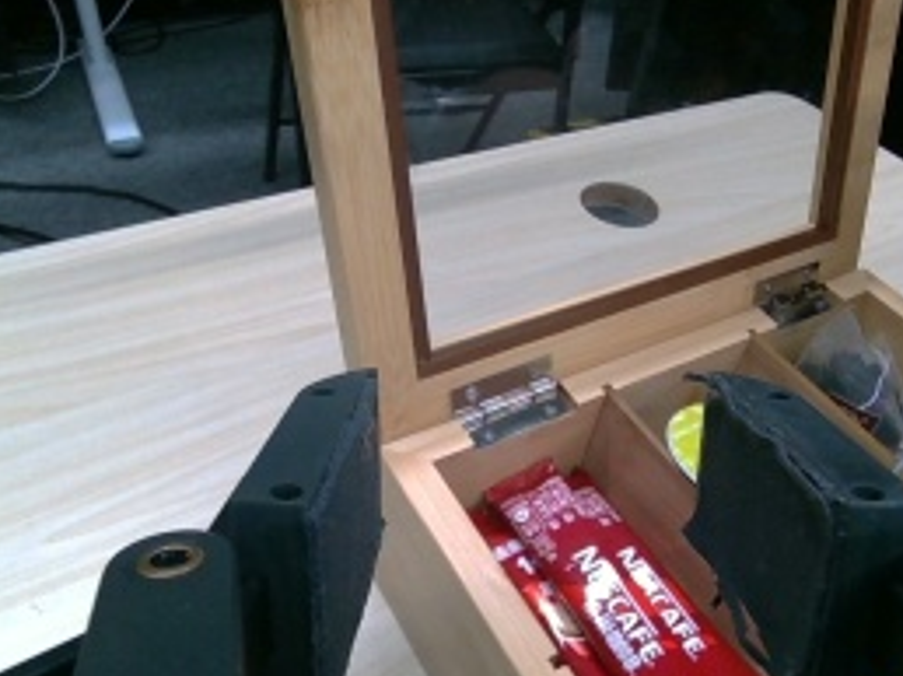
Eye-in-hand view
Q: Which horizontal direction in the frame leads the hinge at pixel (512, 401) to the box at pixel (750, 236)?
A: right
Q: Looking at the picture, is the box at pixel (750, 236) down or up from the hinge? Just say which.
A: up
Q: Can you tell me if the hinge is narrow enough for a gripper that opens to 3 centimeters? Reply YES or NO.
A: YES
